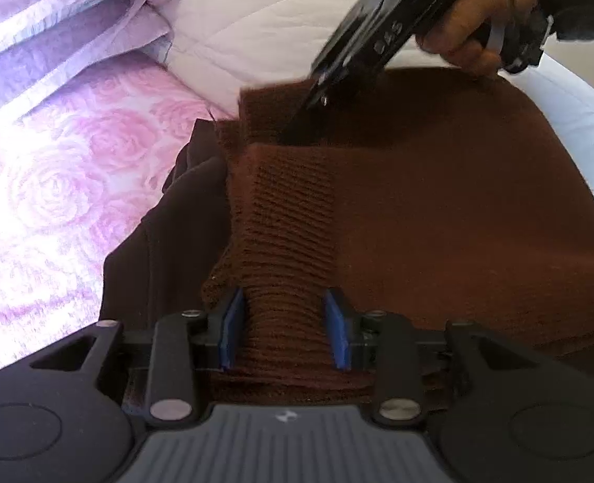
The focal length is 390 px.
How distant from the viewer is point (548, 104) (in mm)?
314

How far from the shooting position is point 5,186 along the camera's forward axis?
372mm

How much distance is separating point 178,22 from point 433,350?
21.63 inches

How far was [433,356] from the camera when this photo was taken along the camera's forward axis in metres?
0.090

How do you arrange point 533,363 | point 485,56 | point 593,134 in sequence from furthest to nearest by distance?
1. point 593,134
2. point 485,56
3. point 533,363

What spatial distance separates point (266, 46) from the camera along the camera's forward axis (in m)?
0.423

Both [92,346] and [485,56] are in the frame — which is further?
[485,56]

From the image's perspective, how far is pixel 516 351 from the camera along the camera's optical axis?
0.078 meters

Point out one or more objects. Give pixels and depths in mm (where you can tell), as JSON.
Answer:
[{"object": "brown knit sweater", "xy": [439, 204]}, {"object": "pink rose bedspread", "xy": [31, 194], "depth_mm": 378}, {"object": "dark garment", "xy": [167, 236]}]

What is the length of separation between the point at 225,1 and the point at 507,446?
0.522 meters

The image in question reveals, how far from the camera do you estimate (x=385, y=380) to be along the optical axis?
0.073 metres

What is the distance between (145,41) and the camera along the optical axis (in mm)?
501

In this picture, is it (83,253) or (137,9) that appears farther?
(137,9)

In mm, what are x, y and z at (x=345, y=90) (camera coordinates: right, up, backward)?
(26, 80, -196)

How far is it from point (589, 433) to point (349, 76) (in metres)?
0.188

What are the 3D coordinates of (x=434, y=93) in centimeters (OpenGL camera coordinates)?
(8.7, 9.2, -22.2)

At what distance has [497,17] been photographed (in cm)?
19.5

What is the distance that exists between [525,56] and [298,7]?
0.277 m
